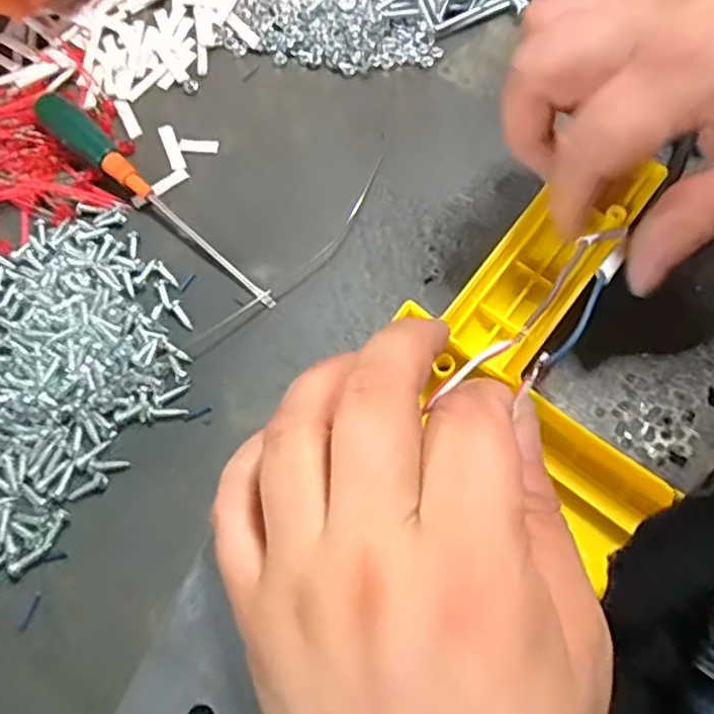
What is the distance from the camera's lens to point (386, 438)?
0.155m

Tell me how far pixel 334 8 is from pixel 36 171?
6.58 inches

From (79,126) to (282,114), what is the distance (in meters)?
0.092

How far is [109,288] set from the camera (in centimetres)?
26.3

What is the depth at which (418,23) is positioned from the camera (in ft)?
1.024

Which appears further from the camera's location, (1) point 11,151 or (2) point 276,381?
(1) point 11,151

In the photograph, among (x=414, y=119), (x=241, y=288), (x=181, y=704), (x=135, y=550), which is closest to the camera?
(x=181, y=704)

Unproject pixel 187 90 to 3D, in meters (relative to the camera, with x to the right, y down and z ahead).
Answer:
(-0.084, -0.132, 0.306)

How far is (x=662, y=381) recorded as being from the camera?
9.73 inches

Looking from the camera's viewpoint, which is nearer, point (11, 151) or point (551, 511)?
point (551, 511)

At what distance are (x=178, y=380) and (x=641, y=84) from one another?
0.620 ft

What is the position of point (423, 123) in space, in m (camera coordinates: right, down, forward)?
(0.031, -0.111, 0.291)

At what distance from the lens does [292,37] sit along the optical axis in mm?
314

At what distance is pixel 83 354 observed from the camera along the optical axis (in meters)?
0.249

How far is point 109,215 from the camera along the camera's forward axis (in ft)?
0.912

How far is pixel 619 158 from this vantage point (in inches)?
7.23

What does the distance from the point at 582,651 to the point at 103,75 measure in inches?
12.30

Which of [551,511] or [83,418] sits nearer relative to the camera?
[551,511]

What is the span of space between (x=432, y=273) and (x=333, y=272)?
41 mm

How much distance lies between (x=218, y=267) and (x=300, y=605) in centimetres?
15.1

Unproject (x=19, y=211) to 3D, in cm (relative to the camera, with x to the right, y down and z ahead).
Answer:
(-14.7, -6.4, 28.0)

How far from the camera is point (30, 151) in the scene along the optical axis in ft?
0.948

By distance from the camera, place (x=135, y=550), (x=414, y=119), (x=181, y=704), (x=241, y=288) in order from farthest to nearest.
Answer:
(x=414, y=119), (x=241, y=288), (x=135, y=550), (x=181, y=704)
